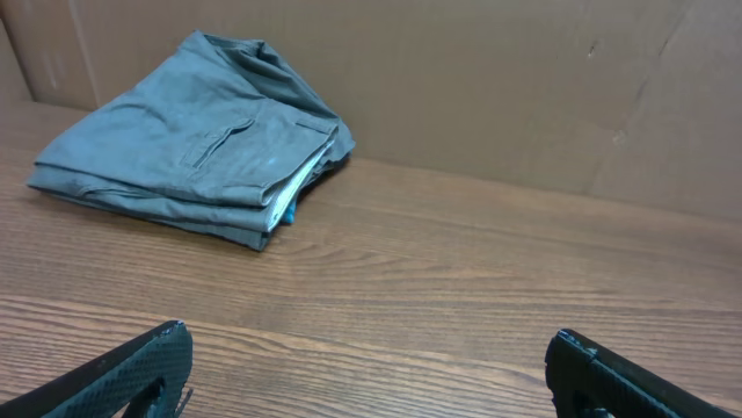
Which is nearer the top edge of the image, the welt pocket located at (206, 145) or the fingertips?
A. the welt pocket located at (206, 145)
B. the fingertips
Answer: A
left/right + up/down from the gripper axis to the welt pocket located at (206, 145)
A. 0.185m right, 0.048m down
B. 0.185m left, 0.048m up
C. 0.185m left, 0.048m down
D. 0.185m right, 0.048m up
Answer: C
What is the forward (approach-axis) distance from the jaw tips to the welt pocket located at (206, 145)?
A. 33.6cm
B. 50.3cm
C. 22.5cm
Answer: A
